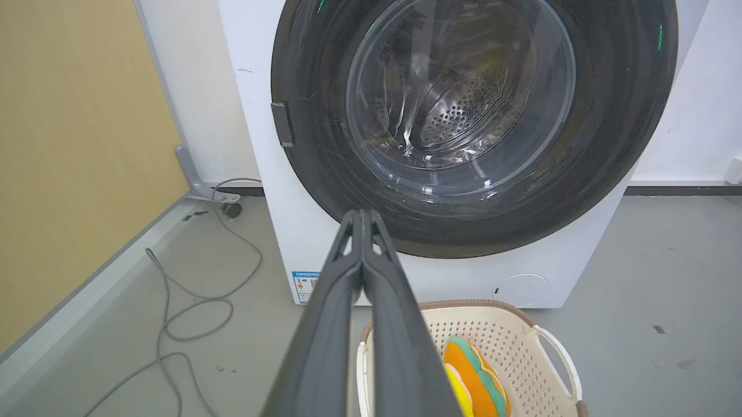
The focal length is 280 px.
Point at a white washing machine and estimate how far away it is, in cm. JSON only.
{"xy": [452, 113], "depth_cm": 45.7}
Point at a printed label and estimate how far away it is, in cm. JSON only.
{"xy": [305, 278], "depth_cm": 61.5}
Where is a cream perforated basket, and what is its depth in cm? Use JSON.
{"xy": [490, 323], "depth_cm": 51.9}
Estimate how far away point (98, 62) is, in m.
0.70
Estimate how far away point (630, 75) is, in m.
0.32
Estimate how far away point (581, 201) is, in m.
0.41
